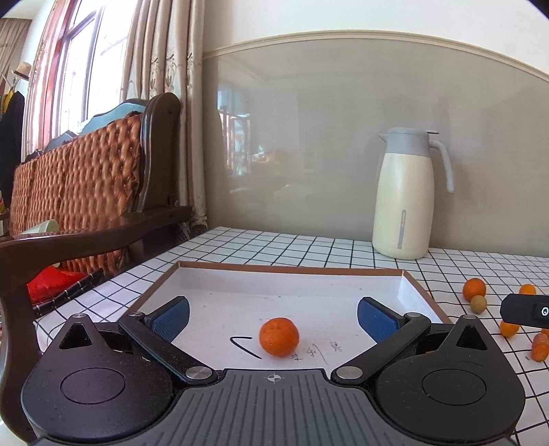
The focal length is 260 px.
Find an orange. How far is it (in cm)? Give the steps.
Location: (279, 335)
Opposite edges: (259, 337), (299, 337)
Size in pixels = 299 - 259 = 40 px
True size ≈ 3.7 cm
Distance = focal length × true size / size in pixels = 260 × 3.7 / 40 = 24.1 cm
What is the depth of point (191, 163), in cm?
69.8
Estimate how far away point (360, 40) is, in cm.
50.0
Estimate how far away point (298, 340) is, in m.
0.232
